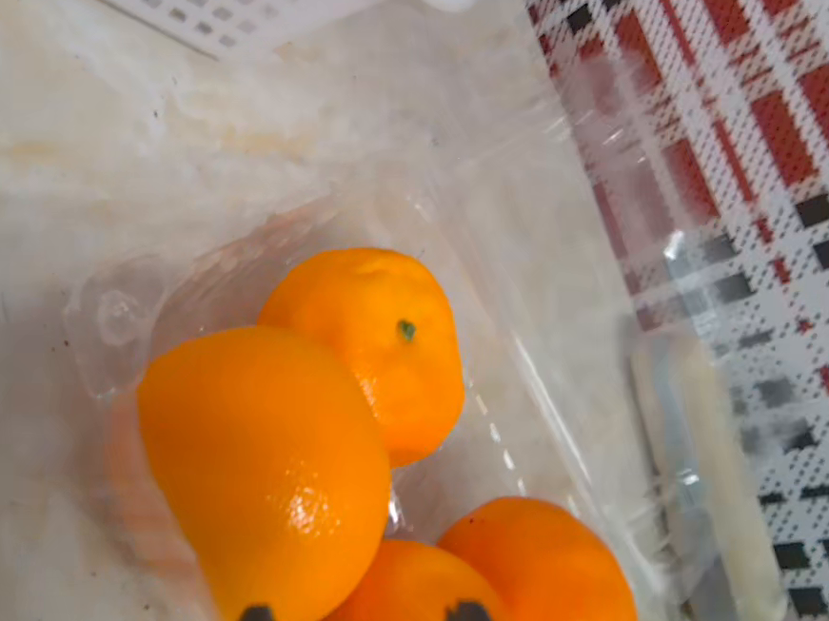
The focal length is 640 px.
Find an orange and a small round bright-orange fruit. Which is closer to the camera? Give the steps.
Orange: at (256, 420), depth ≈ 15.2 cm
Small round bright-orange fruit: at (554, 575), depth ≈ 20.0 cm
Compare the depths: 15.2 < 20.0
Closer to the camera: orange
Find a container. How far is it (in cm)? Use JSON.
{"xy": [161, 298], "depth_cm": 21.5}
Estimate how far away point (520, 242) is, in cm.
40.7
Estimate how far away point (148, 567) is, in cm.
18.3
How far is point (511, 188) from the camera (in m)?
0.42
